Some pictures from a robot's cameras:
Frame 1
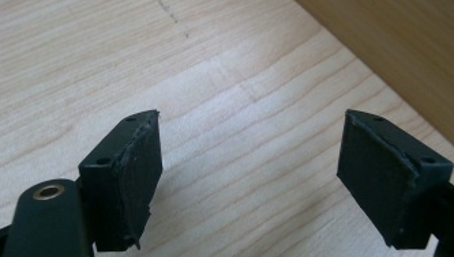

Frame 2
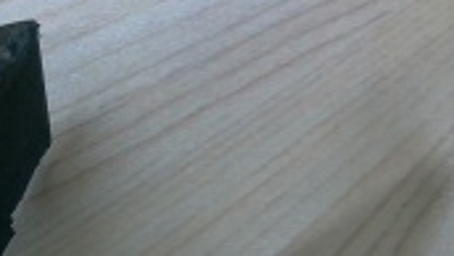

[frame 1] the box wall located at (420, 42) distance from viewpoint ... 11.6 cm.
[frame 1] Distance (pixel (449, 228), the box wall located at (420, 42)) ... 8.2 cm.
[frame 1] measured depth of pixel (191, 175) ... 11.0 cm.
